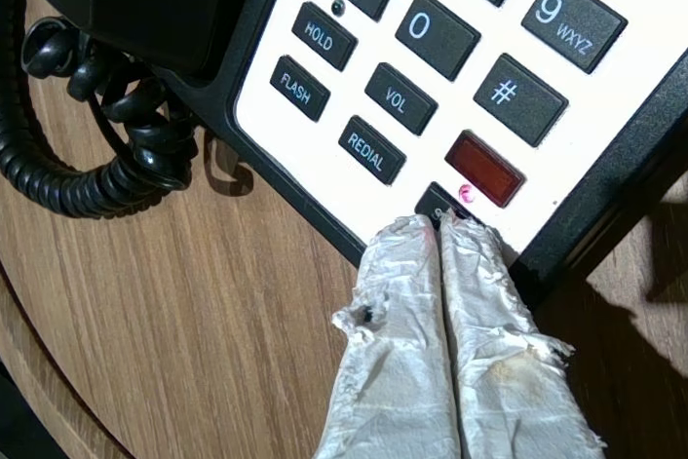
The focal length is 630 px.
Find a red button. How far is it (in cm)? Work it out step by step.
Position in the image: (484, 168)
Opposite edges: (454, 143), (514, 194)
Size in the image = √((514 - 454)² + (194 - 143)²) = 79 px
Actual size ≈ 1.5 cm
Depth = focal length × actual size / size in the image = 630 × 1.5 / 79 = 12.0 cm
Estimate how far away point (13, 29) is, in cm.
21.6
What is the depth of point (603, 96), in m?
0.10
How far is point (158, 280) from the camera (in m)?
0.21
